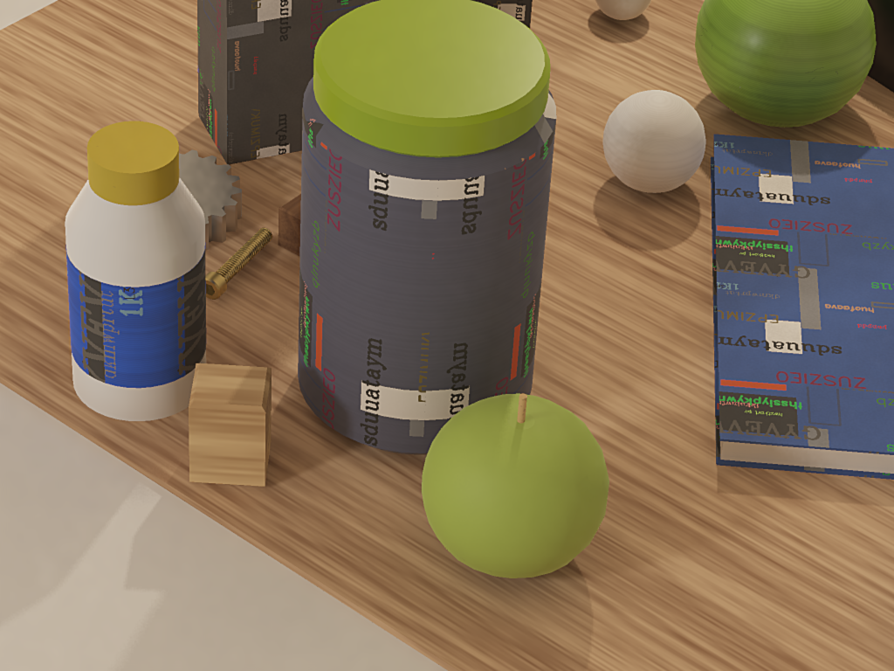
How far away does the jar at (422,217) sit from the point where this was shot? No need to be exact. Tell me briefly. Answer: The camera is 841 millimeters from the jar at (422,217).
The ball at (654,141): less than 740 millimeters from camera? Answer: No.
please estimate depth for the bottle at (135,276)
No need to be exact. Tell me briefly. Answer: The camera is 879 millimeters from the bottle at (135,276).
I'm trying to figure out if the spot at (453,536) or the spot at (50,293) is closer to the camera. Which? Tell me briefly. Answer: The spot at (453,536) is nearer.
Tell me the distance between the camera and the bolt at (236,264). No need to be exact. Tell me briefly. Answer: Somewhere near 979 millimeters.
